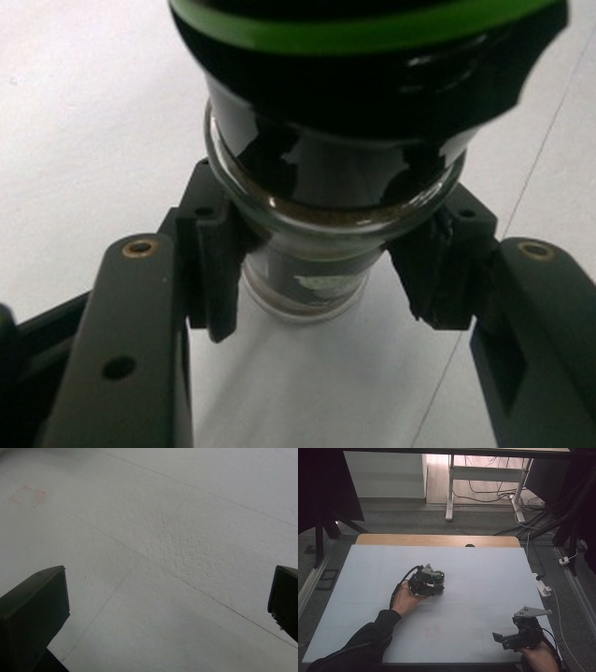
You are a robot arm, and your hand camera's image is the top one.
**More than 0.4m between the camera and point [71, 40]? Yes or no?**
No.

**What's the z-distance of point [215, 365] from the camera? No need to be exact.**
12cm.

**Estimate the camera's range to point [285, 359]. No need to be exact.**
12cm.

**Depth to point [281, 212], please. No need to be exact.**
6cm.

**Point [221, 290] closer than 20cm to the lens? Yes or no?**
Yes.

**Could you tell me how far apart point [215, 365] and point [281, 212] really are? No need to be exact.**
8cm.

